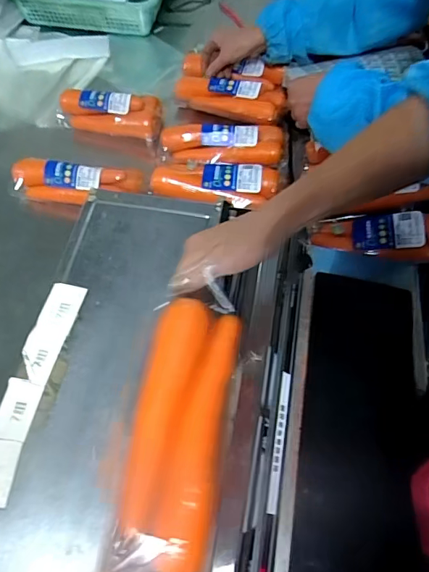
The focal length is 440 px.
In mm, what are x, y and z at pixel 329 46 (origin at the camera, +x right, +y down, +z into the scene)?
(210, -438, 800)

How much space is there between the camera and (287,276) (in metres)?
0.544

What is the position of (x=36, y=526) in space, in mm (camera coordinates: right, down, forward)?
(-158, 214, 390)

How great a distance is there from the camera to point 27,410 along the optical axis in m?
0.434

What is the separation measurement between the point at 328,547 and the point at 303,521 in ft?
0.103

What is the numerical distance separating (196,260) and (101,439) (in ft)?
0.641

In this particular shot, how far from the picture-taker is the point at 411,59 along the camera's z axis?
796 mm

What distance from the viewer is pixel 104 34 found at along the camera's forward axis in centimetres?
98.7

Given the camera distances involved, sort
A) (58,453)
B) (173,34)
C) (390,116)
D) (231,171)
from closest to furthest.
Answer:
(390,116) → (58,453) → (231,171) → (173,34)

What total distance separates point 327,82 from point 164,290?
37.5 centimetres

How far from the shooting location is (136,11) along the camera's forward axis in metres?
0.910

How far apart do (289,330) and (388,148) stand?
236 mm

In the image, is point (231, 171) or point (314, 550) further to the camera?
point (231, 171)

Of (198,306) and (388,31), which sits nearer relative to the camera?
(198,306)

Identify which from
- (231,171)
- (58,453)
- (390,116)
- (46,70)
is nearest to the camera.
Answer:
(390,116)

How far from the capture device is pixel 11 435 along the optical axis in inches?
16.67

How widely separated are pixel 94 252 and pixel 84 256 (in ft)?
0.042

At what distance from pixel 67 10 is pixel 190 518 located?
1.016m

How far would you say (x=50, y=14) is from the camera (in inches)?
37.06

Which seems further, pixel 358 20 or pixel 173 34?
pixel 173 34

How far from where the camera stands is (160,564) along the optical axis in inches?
11.58

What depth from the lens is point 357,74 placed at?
591 mm

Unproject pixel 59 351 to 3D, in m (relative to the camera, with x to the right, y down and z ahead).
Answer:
(-0.163, 0.069, 0.462)
